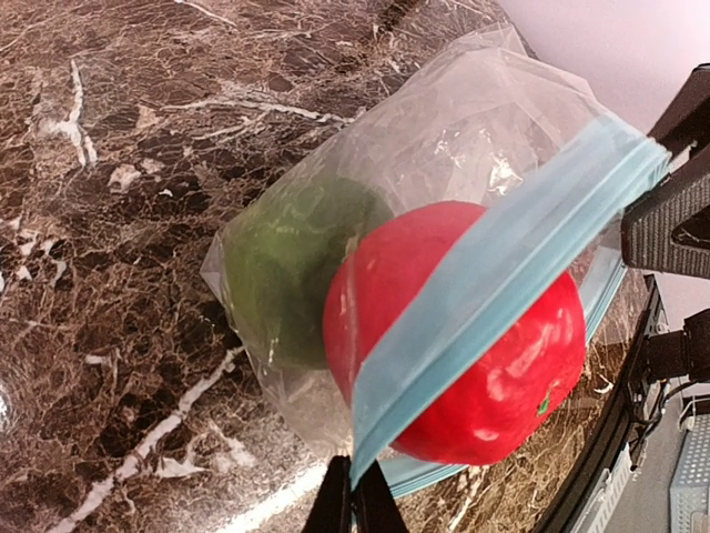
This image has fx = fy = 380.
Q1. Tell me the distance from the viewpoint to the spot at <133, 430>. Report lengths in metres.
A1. About 0.128 metres.

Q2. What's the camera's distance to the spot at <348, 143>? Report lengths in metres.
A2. About 0.221 metres.

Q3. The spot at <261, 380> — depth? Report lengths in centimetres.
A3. About 16.0 centimetres.

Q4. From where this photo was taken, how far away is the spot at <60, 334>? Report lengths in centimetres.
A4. About 12.3 centimetres.

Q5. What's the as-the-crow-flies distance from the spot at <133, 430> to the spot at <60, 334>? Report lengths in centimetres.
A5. About 4.9 centimetres.

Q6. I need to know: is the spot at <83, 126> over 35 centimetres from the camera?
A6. No.

